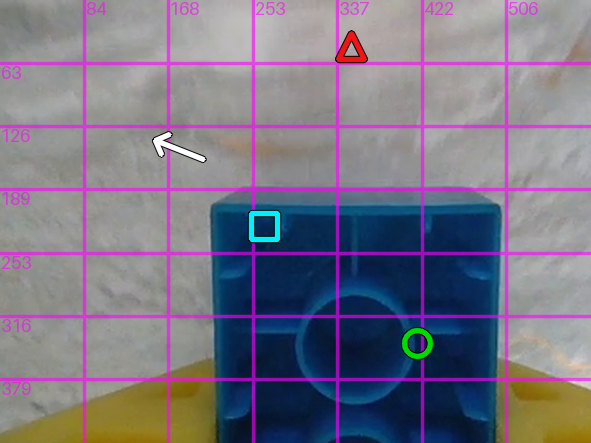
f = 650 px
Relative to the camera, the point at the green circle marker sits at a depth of 7.8 centimeters.
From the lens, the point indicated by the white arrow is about 12.6 centimeters away.
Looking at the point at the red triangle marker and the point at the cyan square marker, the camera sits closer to the point at the cyan square marker.
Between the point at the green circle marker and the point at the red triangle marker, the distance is 6.5 centimeters.
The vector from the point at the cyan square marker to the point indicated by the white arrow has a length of 5.8 centimeters.
